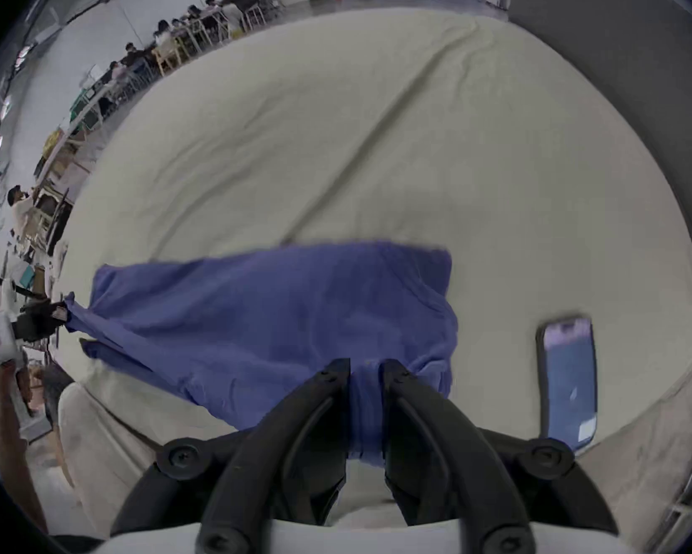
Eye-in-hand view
(1) Where along the depth axis is the spot at pixel <467, 263>, counting from the camera? Tell me briefly.
Solution: Relative to the camera, the spot at pixel <467, 263> sits at a depth of 20.4 centimeters.
(2) Where along the depth axis is the spot at pixel <215, 308>, counting from the camera? Tell me briefly.
Solution: Relative to the camera, the spot at pixel <215, 308> sits at a depth of 15.0 centimeters.
(3) Where along the depth axis is the spot at pixel <347, 170>, counting from the camera? Tell me briefly.
Solution: Relative to the camera, the spot at pixel <347, 170> sits at a depth of 25.7 centimeters.
(4) Where along the depth axis is the spot at pixel <323, 136>, counting from the camera? Tell me briefly.
Solution: Relative to the camera, the spot at pixel <323, 136> sits at a depth of 28.4 centimeters.
(5) Where along the depth axis is the spot at pixel <457, 363>, counting from the camera? Tell me briefly.
Solution: Relative to the camera, the spot at pixel <457, 363> sits at a depth of 18.1 centimeters.
(6) Where along the depth axis is the spot at pixel <309, 366>, counting from the camera? Tell me briefly.
Solution: Relative to the camera, the spot at pixel <309, 366> sits at a depth of 13.4 centimeters.
(7) In this photo, does the spot at pixel <513, 302> lie less than 9 centimeters from the point the shot was taken from?
Solution: No.
